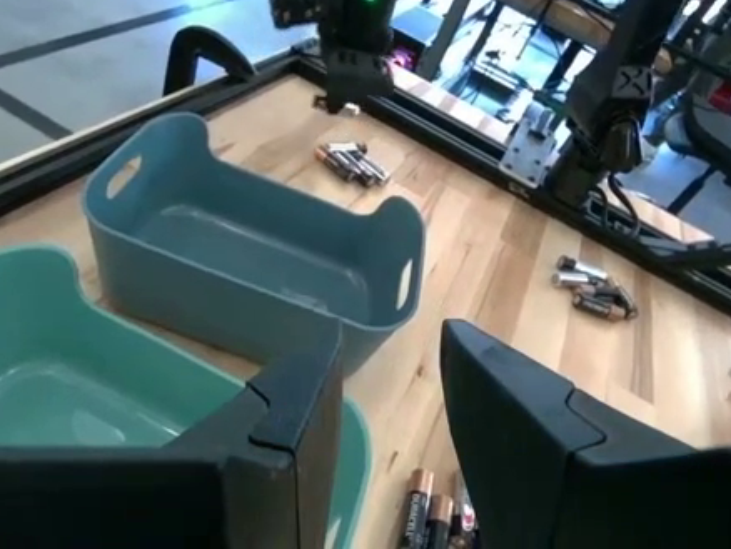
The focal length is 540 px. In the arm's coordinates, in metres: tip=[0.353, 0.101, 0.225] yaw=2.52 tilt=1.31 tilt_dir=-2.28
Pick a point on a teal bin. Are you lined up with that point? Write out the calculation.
Teal bin: pixel (9, 399)
Spot straight below the gripper: below the picture
Offset right in the picture: about -0.133 m
Offset up in the picture: about 0.105 m
Picture right, in the arm's axes = (cos(yaw), sin(yaw)) = (cos(2.52), sin(2.52)) = (-0.813, 0.582)
Picture up, in the arm's axes = (-sin(yaw), cos(yaw)) = (-0.582, -0.813)
Move = offset right * picture right + offset up * picture up = -0.133 * (-0.813, 0.582) + 0.105 * (-0.582, -0.813) = (0.047, -0.163) m
Goal = tip + move = (0.353, 0.101) + (0.047, -0.163) = (0.400, -0.062) m
Distance to move = sqrt(0.047^2 + (-0.163)^2) = 0.170 m
Lined up (within 0.02 m)? 0.170 >= 0.02, so no
